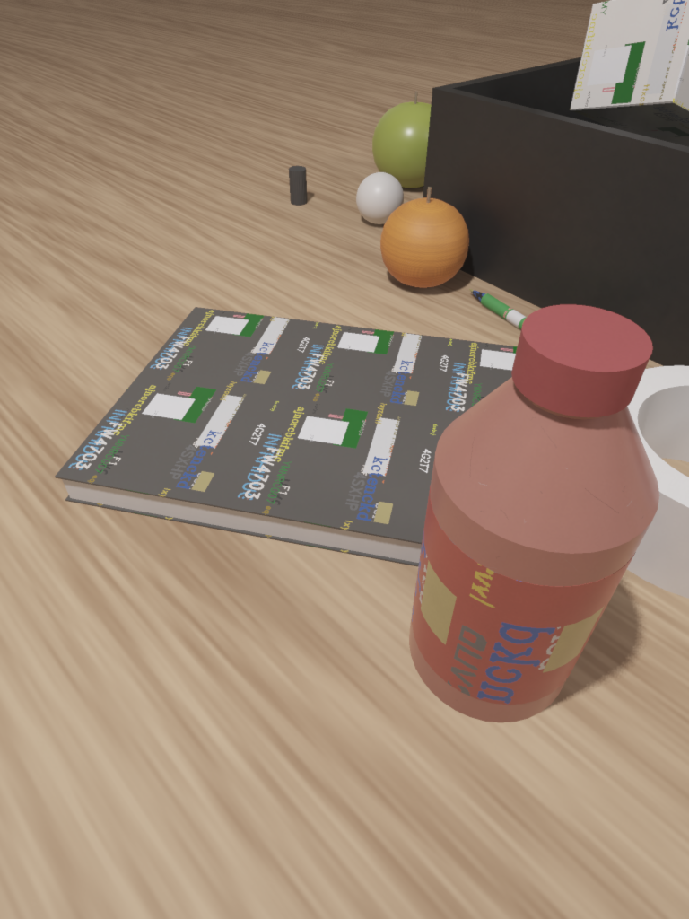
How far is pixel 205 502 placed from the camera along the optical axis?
274 millimetres

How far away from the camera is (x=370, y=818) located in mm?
196

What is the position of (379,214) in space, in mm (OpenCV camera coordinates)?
(30, -217, 528)

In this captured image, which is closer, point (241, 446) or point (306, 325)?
point (241, 446)

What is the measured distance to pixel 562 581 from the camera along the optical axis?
0.520ft

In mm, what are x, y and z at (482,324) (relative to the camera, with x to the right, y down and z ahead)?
(97, -95, 422)

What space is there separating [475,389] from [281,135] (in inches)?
22.67

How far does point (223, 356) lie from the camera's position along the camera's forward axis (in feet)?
1.185

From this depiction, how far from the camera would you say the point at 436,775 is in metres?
0.205

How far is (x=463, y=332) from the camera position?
1.360 ft

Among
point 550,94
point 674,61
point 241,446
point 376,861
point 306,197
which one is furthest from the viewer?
point 306,197

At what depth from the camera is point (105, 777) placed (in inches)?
8.06

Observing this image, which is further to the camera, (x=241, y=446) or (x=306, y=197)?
(x=306, y=197)

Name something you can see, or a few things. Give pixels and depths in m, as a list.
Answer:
- bottle (533, 517): 0.150 m
- book (287, 431): 0.311 m

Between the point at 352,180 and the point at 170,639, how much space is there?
544 millimetres

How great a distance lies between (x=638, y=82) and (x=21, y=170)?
61.2 centimetres

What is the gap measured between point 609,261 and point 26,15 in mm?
1775

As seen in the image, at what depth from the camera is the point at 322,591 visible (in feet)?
0.852
